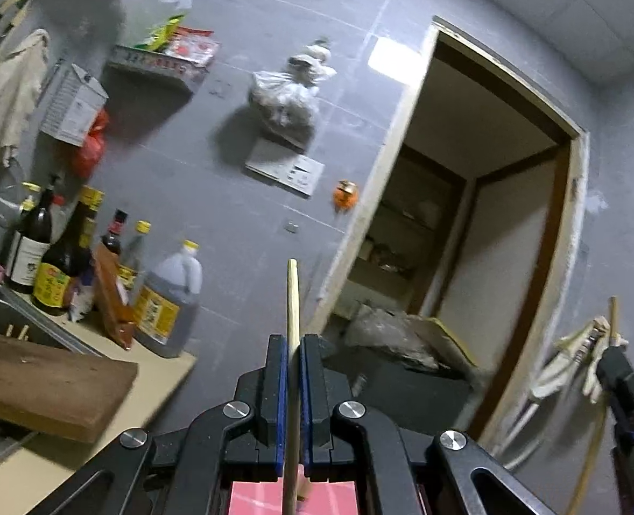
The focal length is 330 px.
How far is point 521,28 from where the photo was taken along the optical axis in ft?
2.941

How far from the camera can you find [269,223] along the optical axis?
0.757 meters

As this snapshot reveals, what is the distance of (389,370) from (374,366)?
0.064 metres

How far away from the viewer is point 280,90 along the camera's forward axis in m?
0.676

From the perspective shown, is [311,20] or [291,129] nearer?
[291,129]

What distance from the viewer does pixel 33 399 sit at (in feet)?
0.715

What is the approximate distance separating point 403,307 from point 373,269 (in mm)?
326

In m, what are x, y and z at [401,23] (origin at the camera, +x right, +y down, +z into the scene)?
(0.282, -0.728, 0.821)

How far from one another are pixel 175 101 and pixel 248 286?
51.3 centimetres

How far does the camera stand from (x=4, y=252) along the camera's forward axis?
1.620 ft

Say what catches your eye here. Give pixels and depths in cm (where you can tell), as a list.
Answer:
- pale worktop (34,468)
- pale wooden chopstick (293,307): 13.6 cm
- hanging cloth (7,107)
- brown cutting board (13,382)
- tied plastic bag (287,102): 67.7 cm
- plastic jug (169,307): 62.7 cm

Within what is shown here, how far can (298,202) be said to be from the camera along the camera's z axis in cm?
76.8

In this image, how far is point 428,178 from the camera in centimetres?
218.0

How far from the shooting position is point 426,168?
2.172 meters

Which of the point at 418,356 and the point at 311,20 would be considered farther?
the point at 418,356

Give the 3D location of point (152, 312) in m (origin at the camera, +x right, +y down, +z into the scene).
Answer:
(-0.345, 0.117, 0.627)

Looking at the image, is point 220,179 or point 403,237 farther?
point 403,237

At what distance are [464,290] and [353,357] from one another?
79.4cm
